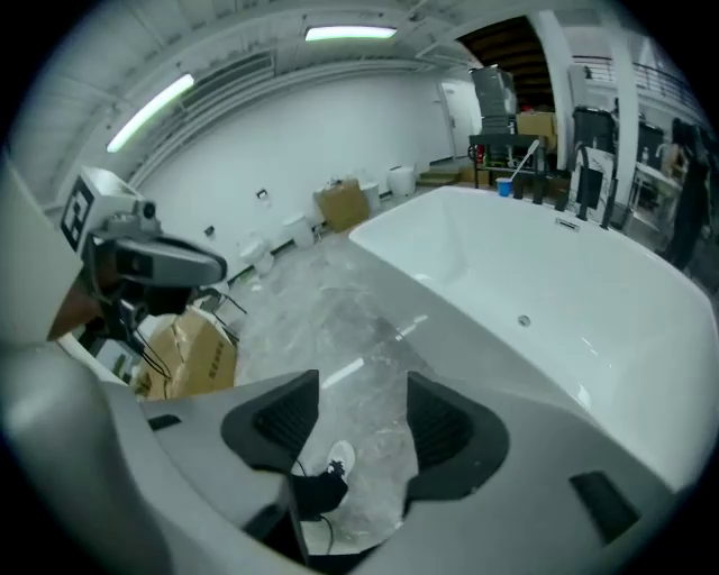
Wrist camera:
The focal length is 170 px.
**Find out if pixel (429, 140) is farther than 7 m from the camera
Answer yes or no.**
no

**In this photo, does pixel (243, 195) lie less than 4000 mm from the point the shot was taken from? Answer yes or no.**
yes

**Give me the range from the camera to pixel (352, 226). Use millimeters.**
Roughly 2507 mm from the viewpoint.

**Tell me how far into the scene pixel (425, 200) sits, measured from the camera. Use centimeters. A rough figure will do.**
Approximately 88 cm.

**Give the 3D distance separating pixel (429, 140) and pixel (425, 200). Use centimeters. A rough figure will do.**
Roughly 365 cm in a straight line.

